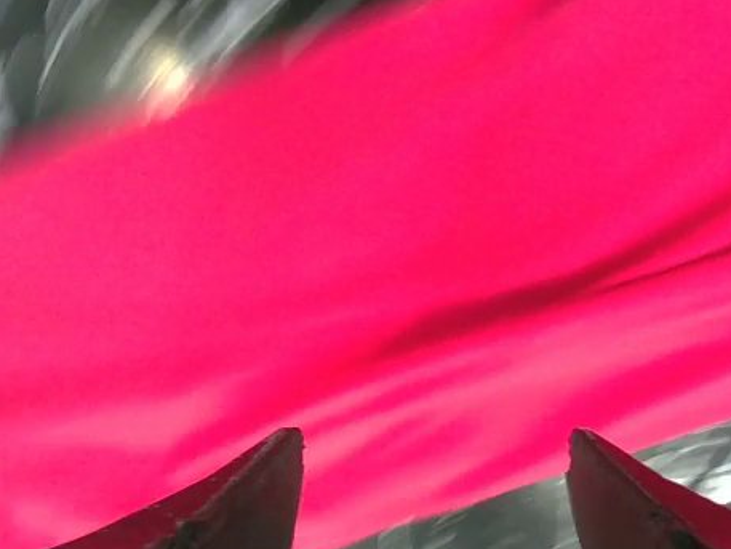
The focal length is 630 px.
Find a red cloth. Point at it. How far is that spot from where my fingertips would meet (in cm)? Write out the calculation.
Where the fingertips would meet: at (430, 445), depth ≈ 14.9 cm
Red cloth: at (629, 205), depth ≈ 22.8 cm
Forward = object depth - fingertip depth = 22.8 - 14.9 = 7.9 cm
Right of the fingertips ≈ 7.1 cm
Down from the fingertips ≈ -7.7 cm
Total distance = √(forward² + right² + down²) = √(7.9² + 7.1² + (-7.7)²) = 13.1 cm
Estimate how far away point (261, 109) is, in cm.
20.5
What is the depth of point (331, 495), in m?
0.264
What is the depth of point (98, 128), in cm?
20.4
